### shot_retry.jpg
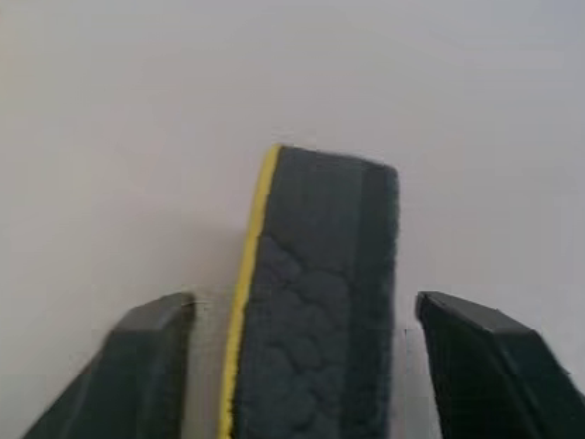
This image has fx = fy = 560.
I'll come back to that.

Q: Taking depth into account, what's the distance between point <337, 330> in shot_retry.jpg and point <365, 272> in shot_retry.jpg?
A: 0.5 in
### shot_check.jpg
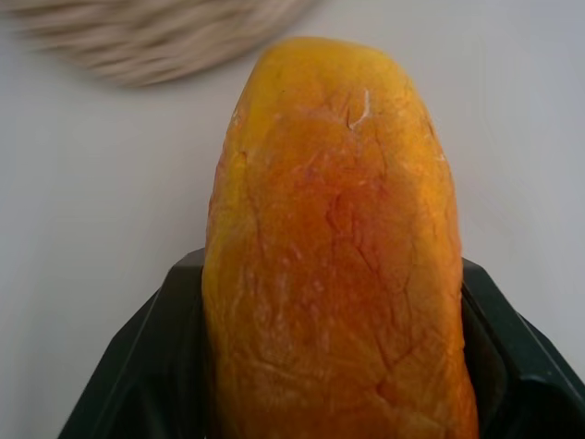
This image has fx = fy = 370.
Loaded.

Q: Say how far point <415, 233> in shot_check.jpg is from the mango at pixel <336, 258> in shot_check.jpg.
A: 0.5 in
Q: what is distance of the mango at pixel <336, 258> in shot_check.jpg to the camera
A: 2.2 in
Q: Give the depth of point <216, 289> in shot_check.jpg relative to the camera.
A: 2.3 in
